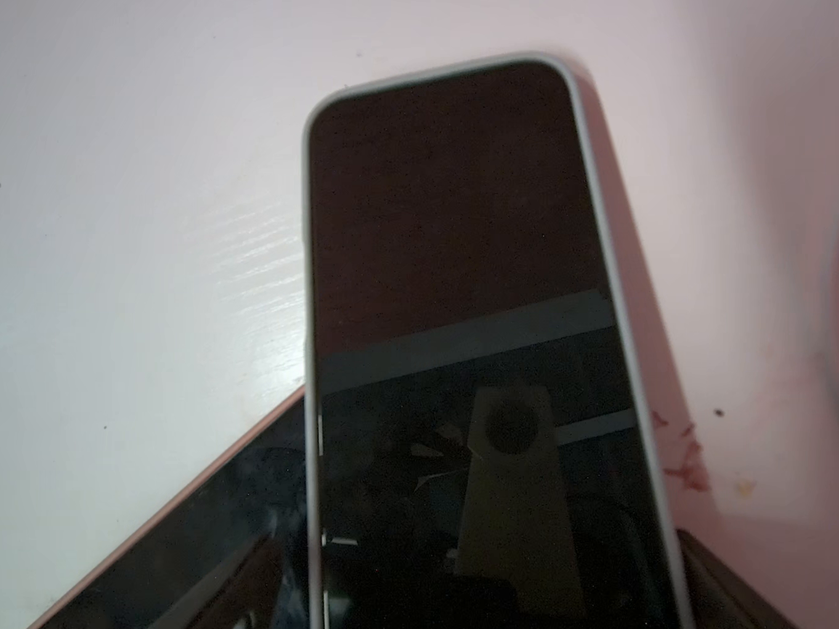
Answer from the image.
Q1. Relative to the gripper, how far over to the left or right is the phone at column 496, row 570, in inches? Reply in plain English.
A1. Estimate: 0.3 inches right.

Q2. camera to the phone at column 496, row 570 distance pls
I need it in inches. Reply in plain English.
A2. About 3.5 inches.

